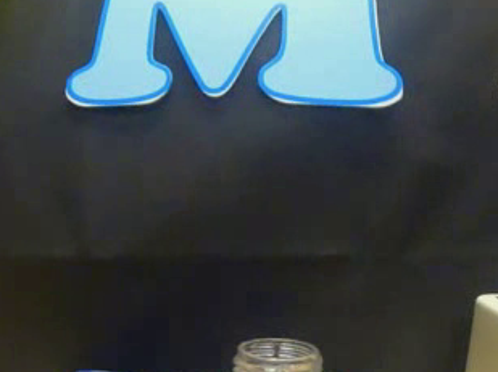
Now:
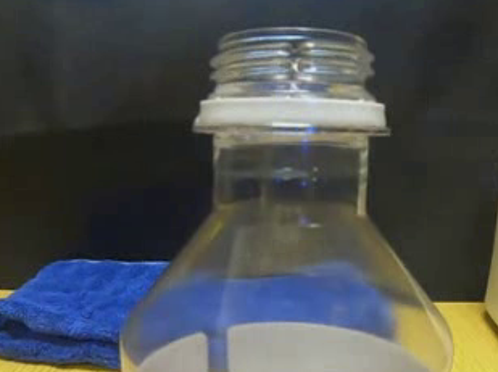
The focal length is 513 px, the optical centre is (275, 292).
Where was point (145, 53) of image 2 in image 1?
[167, 191]
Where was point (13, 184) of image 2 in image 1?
[44, 297]
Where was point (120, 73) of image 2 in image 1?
[144, 207]
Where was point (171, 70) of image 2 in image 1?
[189, 213]
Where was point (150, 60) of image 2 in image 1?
[170, 201]
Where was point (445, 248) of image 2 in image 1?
[426, 371]
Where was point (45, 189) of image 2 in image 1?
[73, 304]
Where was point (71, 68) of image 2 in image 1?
[101, 198]
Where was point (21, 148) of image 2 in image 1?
[53, 266]
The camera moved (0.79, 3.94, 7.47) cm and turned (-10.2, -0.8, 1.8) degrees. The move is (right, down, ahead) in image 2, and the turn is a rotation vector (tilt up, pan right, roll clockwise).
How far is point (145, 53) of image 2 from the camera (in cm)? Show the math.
In image 1: (167, 191)
Lens distortion: too large to triangulate
Depth by eye ≈ 39.6 cm
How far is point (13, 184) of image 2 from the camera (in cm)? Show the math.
In image 1: (44, 297)
Lens distortion: too large to triangulate
Depth by eye ≈ 43.8 cm
